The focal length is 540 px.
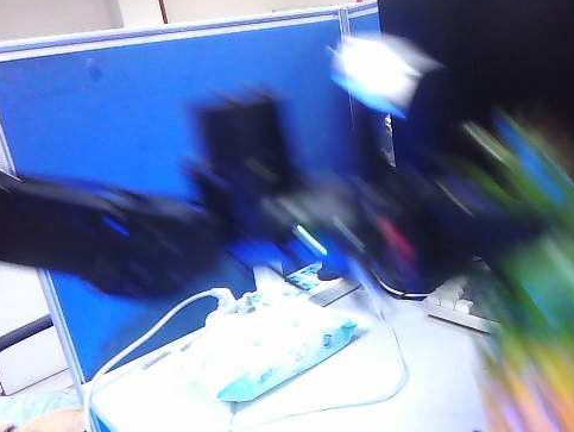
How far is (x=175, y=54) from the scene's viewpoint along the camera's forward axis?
0.798 meters

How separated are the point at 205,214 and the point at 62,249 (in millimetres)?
85

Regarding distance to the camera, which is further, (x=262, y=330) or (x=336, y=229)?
(x=262, y=330)

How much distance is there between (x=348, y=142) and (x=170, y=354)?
1.695ft

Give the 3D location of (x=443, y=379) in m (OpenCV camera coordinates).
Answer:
(0.190, 0.197, 0.644)

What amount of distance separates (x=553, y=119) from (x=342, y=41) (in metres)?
0.507

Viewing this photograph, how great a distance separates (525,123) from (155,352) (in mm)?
609

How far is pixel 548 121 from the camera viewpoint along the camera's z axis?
591mm

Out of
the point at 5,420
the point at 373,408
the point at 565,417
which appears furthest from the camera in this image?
the point at 5,420

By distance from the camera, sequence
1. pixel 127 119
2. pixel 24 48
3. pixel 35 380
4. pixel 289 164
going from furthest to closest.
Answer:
pixel 35 380
pixel 127 119
pixel 24 48
pixel 289 164

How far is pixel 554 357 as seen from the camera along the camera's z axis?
0.266 meters

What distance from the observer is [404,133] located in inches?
29.62

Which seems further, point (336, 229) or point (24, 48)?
point (24, 48)

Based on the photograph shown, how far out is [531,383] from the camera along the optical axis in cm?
27.2

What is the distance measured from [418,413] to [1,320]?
2163mm

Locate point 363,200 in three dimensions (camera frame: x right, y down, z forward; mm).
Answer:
(42, -9, 298)

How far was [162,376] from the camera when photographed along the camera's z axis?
0.766 m

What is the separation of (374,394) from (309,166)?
476 mm

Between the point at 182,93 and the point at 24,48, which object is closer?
the point at 24,48

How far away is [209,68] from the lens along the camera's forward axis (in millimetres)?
838

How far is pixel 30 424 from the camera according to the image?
3.363 ft

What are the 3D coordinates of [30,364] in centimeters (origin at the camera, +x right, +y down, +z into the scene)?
(-104.7, 60.8, 224.6)

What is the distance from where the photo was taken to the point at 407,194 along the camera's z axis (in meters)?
0.283
